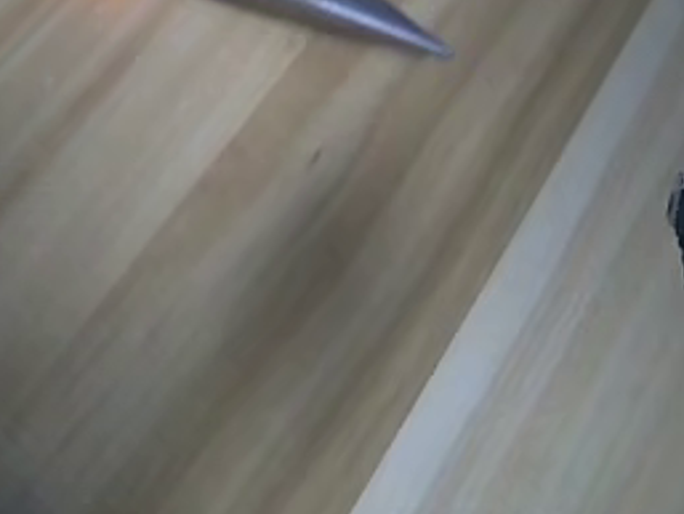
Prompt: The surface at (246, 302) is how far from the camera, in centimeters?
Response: The surface at (246, 302) appears at a camera distance of 19.8 cm.

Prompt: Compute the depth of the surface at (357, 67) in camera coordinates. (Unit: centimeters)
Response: The estimated depth of the surface at (357, 67) from the camera is 22.3 cm.

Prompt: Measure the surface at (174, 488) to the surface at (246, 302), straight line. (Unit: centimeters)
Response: Between the surface at (174, 488) and the surface at (246, 302), the distance is 3.6 cm.

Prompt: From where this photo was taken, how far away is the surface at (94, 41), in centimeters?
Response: Seen from the camera, the surface at (94, 41) lies at a depth of 22.1 cm.

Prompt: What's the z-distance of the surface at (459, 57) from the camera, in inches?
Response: The surface at (459, 57) lies at roughly 8.9 in from the camera.

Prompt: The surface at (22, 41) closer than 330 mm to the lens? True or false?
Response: True

